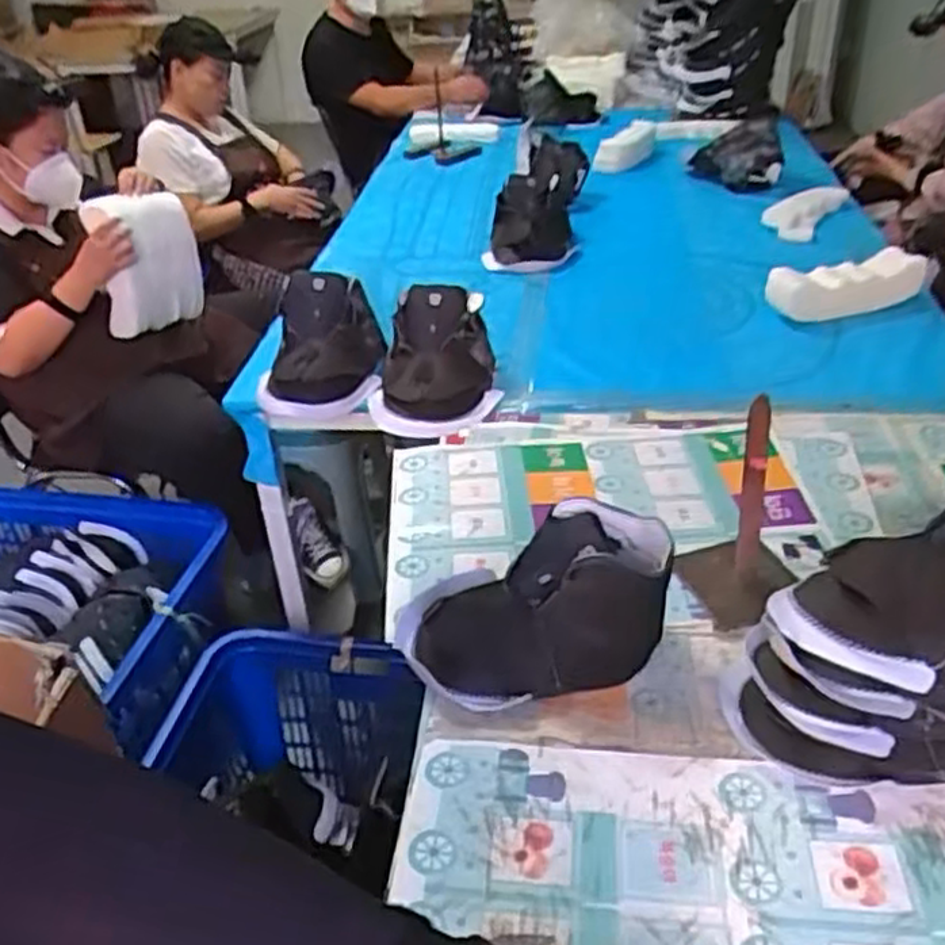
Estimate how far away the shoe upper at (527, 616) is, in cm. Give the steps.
Edges: (424, 682), (664, 523)
True size ~ 29.4 cm
Size in the image = sqrt((664 - 424)**2 + (682 - 523)**2) = 288 px
Focal length ~ 910 px
Depth = focal length * true size / size in the image = 910 * 29.4 / 288 = 92.9 cm
